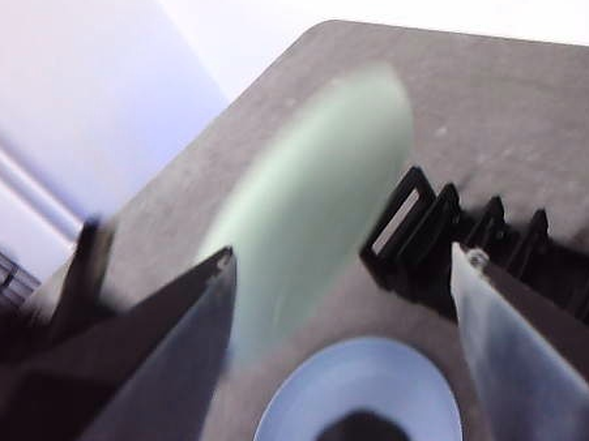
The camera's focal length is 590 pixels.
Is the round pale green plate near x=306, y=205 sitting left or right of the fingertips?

left

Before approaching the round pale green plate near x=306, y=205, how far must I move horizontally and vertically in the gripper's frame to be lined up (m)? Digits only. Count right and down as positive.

(-0.027, 0.072)

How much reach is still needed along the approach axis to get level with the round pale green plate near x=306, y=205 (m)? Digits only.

0.182

